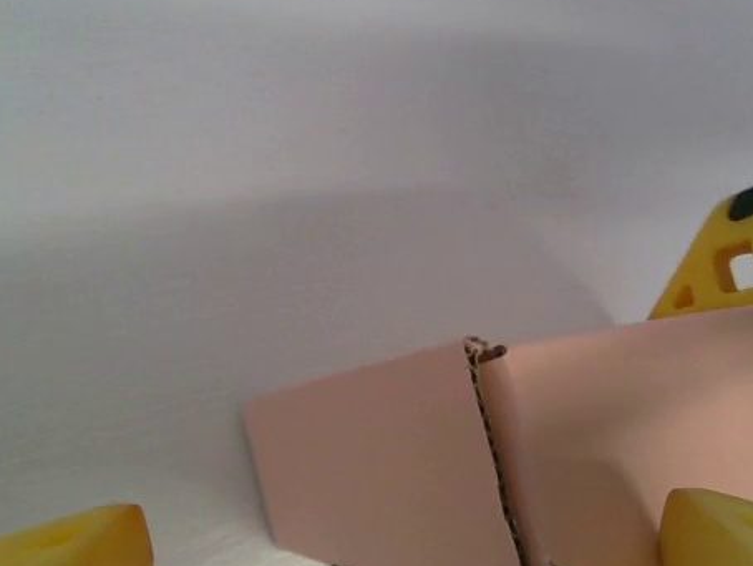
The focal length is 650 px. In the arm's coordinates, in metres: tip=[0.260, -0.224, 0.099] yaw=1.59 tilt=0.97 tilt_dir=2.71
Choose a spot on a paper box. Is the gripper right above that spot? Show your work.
Paper box: at (385, 477)
Spot straight below the gripper: (210, 539)
Offset right in the picture ≈ 0.009 m
Offset up in the picture ≈ 0.010 m
Picture right, in the arm's axes = (cos(yaw), sin(yaw)) = (cos(1.59), sin(1.59)) = (-0.019, 1.000)
Picture up, in the arm's axes = (-sin(yaw), cos(yaw)) = (-1.000, -0.019)
Move = offset right * picture right + offset up * picture up = 0.009 * (-0.019, 1.000) + 0.010 * (-1.000, -0.019) = (-0.010, 0.009) m
New position = tip + move = (0.260, -0.224) + (-0.010, 0.009) = (0.250, -0.215) m
Length of the move = sqrt((-0.010)^2 + 0.009^2) = 0.013 m
Lined up (within 0.02 m)? 0.013 < 0.02, so yes
